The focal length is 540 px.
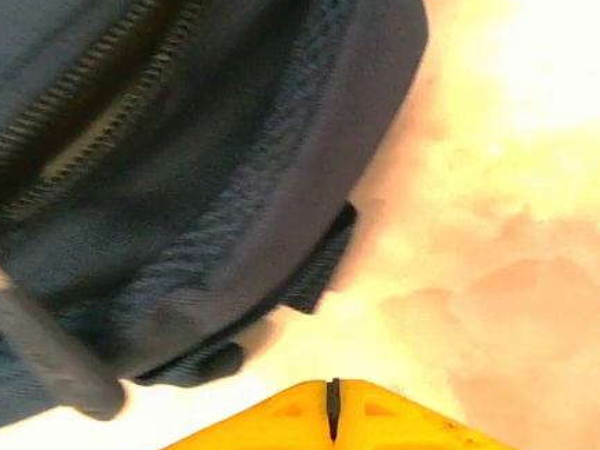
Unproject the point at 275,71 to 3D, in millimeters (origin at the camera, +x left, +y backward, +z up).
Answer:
(5, -119, 34)

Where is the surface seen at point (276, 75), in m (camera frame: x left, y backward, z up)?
(0.005, -0.119, 0.033)

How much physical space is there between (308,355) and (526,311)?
5.8 centimetres

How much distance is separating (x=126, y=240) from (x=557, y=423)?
0.364 feet

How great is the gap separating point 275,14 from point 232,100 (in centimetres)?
2.0

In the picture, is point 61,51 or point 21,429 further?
point 21,429

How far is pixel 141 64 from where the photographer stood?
0.101 m

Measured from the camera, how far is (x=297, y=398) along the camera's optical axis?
0.084 meters

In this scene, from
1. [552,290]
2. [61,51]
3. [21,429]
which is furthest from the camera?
[21,429]

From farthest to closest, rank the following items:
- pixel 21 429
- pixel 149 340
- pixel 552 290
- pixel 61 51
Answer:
1. pixel 21 429
2. pixel 552 290
3. pixel 149 340
4. pixel 61 51

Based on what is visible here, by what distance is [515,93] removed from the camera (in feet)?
0.475

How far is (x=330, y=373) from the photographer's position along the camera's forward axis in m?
0.143

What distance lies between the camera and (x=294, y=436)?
0.072m

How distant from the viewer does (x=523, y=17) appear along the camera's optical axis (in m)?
0.148

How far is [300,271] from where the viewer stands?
140 mm

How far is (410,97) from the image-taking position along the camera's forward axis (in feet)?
0.493

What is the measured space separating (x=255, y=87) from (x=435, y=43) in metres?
0.062

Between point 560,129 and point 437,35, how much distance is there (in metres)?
0.043

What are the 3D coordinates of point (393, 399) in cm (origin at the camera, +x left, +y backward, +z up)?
(-1.4, -8.2, -2.6)

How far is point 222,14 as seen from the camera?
0.108 meters

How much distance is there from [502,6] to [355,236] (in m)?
0.078

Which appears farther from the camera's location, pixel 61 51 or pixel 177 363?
pixel 177 363
